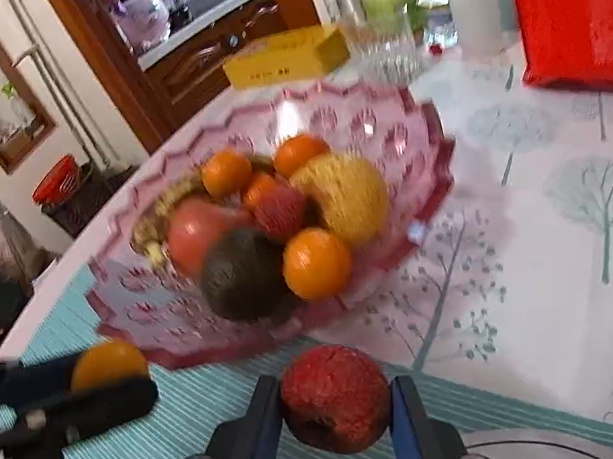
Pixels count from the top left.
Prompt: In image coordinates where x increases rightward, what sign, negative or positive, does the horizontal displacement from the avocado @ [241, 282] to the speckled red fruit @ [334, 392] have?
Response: Positive

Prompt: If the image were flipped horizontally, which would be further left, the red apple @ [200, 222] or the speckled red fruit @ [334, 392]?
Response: The speckled red fruit

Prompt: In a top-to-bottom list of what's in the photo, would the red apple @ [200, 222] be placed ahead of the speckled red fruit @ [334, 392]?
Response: Yes

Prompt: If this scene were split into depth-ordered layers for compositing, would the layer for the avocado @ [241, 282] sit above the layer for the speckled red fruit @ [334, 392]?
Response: No

